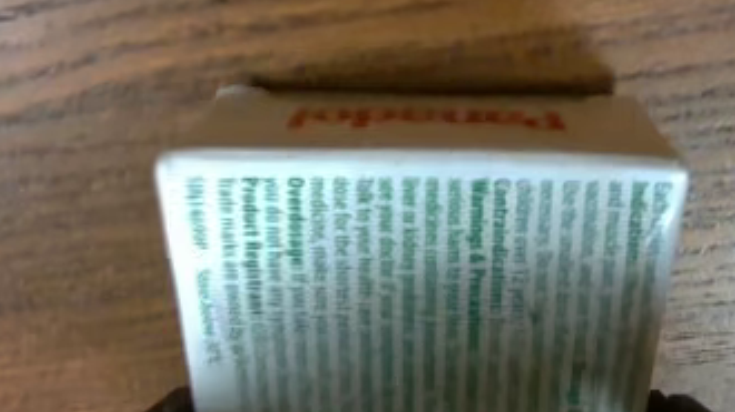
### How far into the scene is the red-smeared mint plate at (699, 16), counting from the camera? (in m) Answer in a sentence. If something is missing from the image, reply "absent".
absent

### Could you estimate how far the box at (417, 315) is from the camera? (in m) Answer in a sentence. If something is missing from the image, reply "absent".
The box at (417, 315) appears at a camera distance of 0.073 metres.

